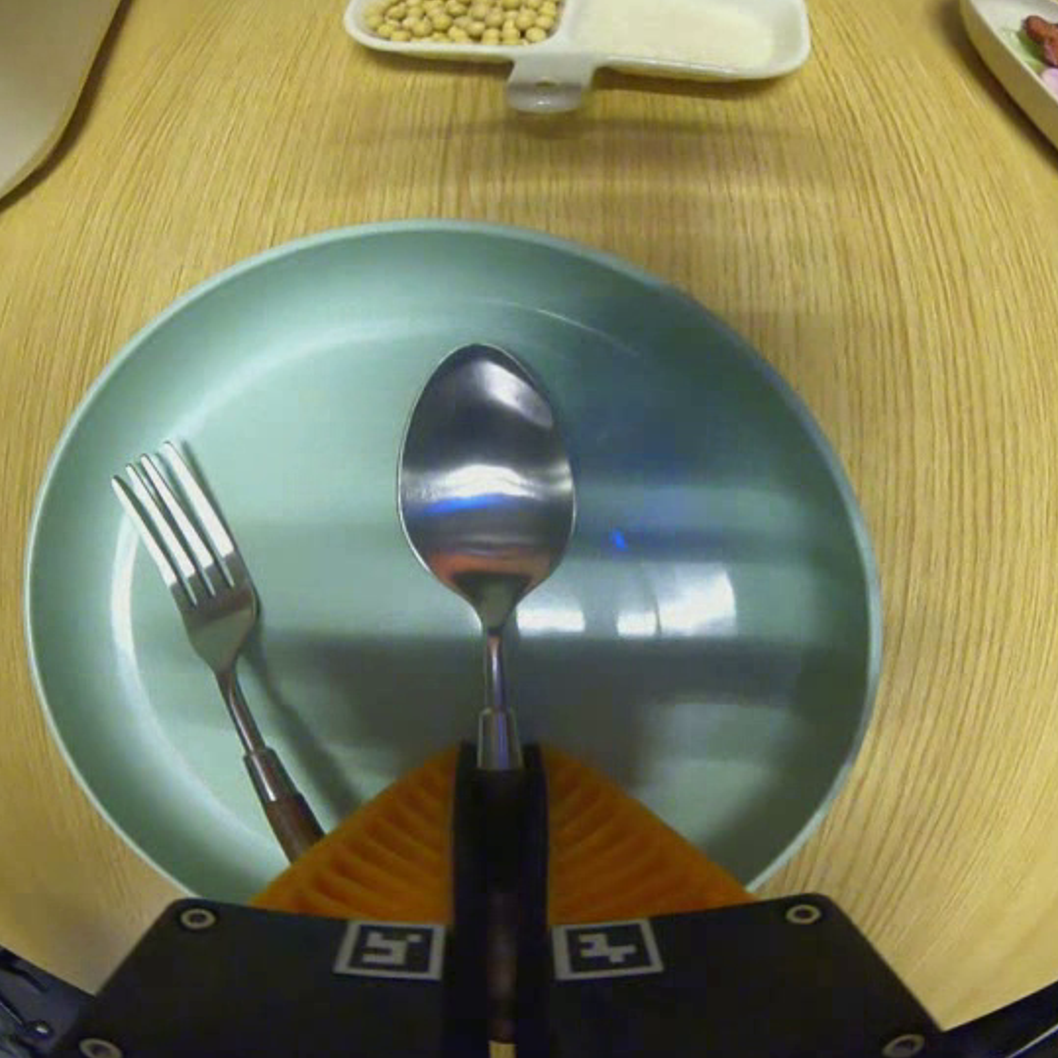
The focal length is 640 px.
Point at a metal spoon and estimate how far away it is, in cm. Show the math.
Location: (481, 452)
Edges: (419, 557), (562, 557)
Size in the image = 562 - 419 = 143 px
Actual size ≈ 3.3 cm
Distance from the camera = focal length × actual size / size in the image = 640 × 3.3 / 143 = 14.8 cm
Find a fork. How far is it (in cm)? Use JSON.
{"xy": [159, 491], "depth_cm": 15.6}
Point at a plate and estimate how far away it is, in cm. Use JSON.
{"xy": [691, 658], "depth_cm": 14.5}
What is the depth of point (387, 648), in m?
0.15
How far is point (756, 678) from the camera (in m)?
0.14
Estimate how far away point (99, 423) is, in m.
0.14
